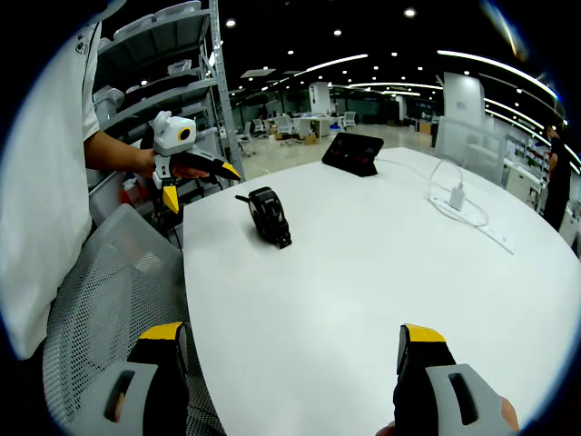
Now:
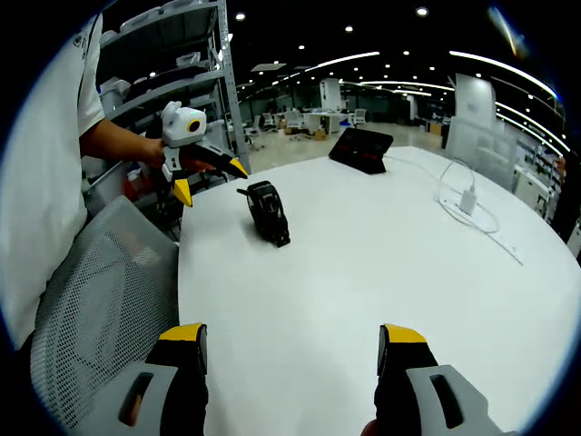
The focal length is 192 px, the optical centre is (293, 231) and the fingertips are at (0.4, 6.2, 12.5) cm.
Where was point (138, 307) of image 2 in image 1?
[146, 313]
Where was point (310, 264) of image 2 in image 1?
[311, 264]
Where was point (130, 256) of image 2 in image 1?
[132, 263]
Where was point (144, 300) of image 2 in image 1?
[151, 305]
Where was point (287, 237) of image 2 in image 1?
[289, 239]
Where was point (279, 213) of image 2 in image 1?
[280, 216]
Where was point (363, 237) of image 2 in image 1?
[359, 236]
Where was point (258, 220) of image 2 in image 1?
[260, 224]
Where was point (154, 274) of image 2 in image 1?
[158, 280]
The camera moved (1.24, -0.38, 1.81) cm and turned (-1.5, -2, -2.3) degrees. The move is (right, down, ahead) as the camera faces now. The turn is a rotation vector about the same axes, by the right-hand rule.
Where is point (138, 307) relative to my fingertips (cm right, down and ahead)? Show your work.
In image 1: (146, 313)
Lens distortion: too large to triangulate
Depth ≈ 18.1 cm
Right of the camera ≈ -20.9 cm
Down from the camera ≈ 10.3 cm
Offset = (right, down, depth) - fingertips = (-20.9, 10.3, 18.1) - (0.4, 6.2, 12.5) = (-21.3, 4.1, 5.6) cm
Between the fingers? no
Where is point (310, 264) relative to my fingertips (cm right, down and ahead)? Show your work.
In image 1: (311, 264)
Lens distortion: small
Without the rotation = (311, 264) rotated by (1.5, 2, 2.3) degrees = (316, 260)
Disparity in x = 316 - 310 = 6 px, too small to triangulate
Depth ≈ 26.9 cm
Right of the camera = (x - centre x) * depth / focal length = (310 - 293) * 26.9 / 192 = 2.4 cm
Down from the camera = (y - centre y) * depth / focal length = (264 - 231) * 26.9 / 192 = 4.6 cm
Offset = (right, down, depth) - fingertips = (2.4, 4.6, 26.9) - (0.4, 6.2, 12.5) = (2.0, -1.6, 14.4) cm
Between the fingers? no
